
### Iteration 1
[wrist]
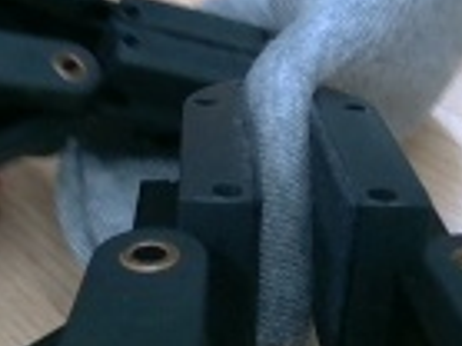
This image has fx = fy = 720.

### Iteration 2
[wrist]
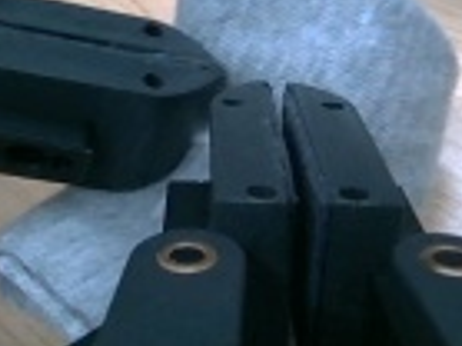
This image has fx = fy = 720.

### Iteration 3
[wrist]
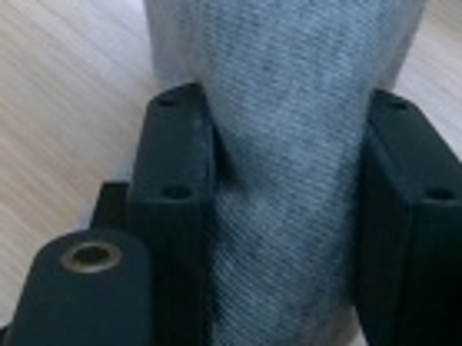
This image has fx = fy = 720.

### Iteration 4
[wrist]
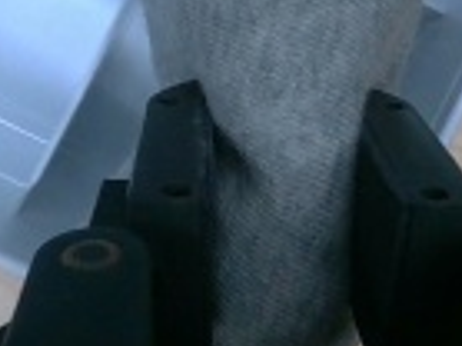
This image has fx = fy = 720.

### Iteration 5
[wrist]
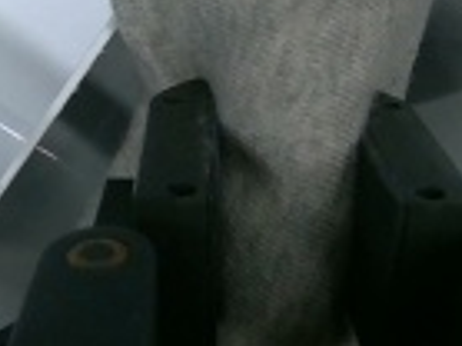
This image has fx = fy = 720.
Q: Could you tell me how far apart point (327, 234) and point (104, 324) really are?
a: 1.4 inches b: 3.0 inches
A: a: 1.4 inches
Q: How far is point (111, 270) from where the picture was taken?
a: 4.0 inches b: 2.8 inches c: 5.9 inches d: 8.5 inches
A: b: 2.8 inches
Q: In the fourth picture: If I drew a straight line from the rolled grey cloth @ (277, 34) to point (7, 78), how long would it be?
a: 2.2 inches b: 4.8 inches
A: b: 4.8 inches
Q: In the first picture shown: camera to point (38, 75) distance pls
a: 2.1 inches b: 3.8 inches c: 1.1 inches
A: b: 3.8 inches
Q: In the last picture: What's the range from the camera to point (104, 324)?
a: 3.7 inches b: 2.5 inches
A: b: 2.5 inches
